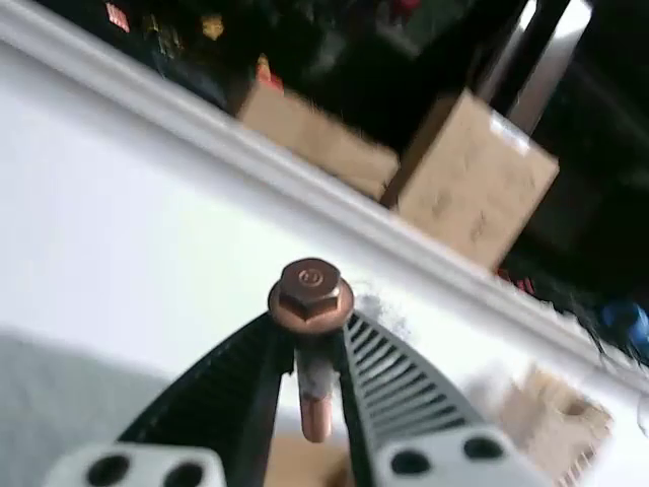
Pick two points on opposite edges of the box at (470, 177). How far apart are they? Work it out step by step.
Real span ≈ 19.8 cm
Endpoints: (413, 141), (530, 215)
Span in the image = √((530 − 413)² + (215 − 141)²) = 138 px
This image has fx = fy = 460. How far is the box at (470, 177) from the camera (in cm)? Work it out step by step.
Distance = focal length × real span / span in the image = 460 × 19.8 / 138 = 66.0 cm
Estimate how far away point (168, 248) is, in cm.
44.8
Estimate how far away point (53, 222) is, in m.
0.408
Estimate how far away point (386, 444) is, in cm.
8.0
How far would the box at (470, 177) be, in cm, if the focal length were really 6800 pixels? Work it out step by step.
Distance = focal length × real span / span in the image = 6800 × 19.8 / 138 = 975.7 cm
